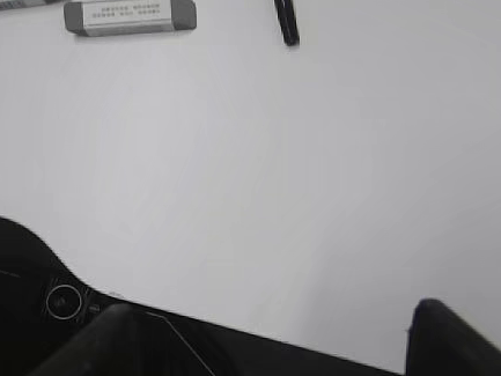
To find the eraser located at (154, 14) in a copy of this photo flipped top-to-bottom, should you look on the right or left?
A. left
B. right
A
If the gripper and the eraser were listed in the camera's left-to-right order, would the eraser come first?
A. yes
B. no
A
